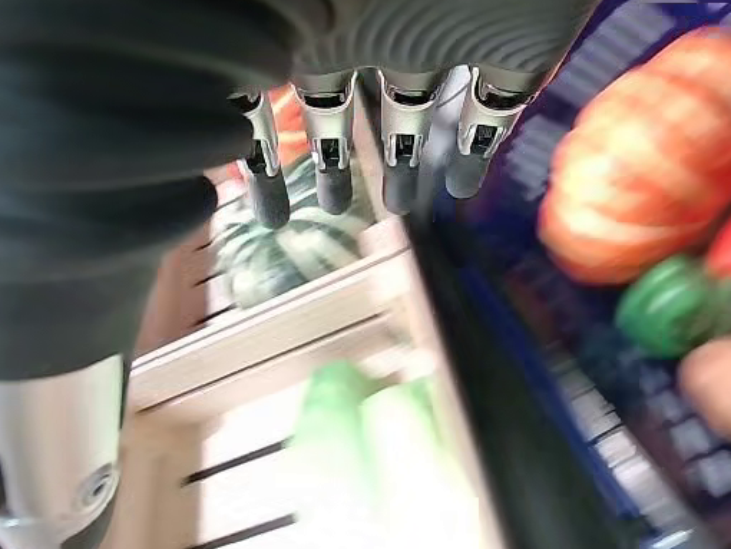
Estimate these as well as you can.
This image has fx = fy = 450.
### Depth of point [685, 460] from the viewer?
35.0 centimeters

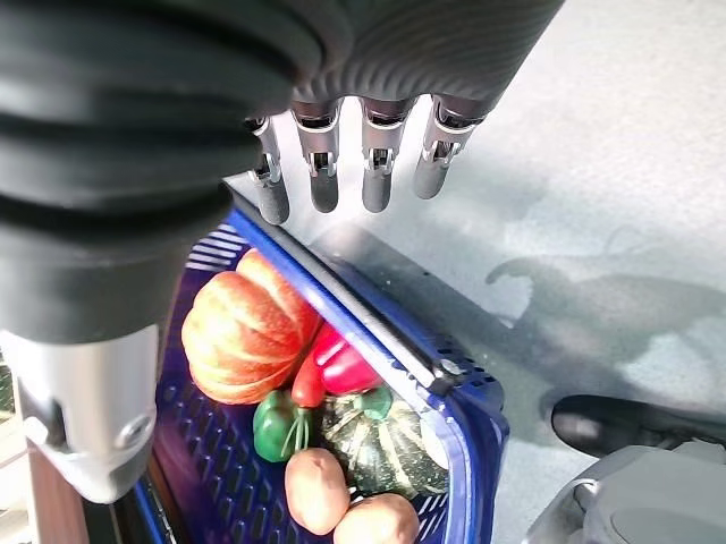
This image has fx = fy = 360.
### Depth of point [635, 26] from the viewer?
52.7 centimeters

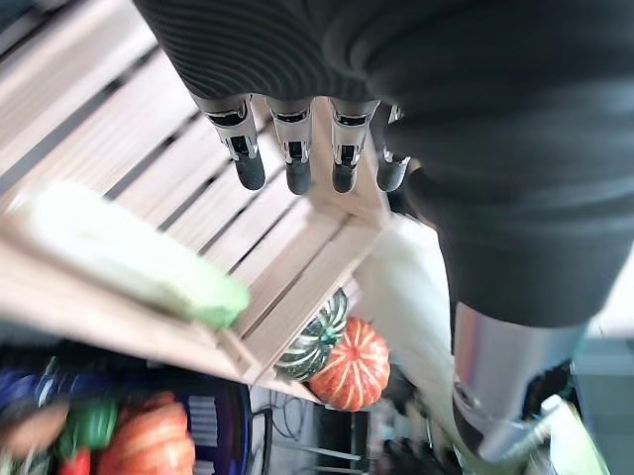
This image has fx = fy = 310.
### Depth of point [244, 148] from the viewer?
15.2 centimeters

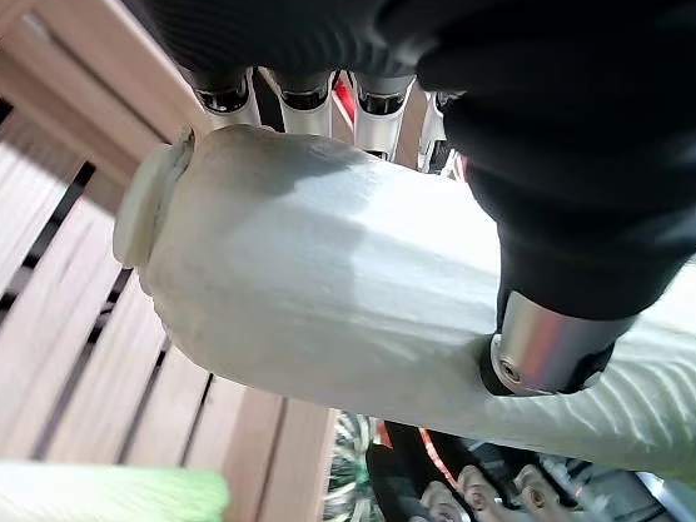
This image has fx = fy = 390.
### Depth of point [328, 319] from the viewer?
10.8 centimeters

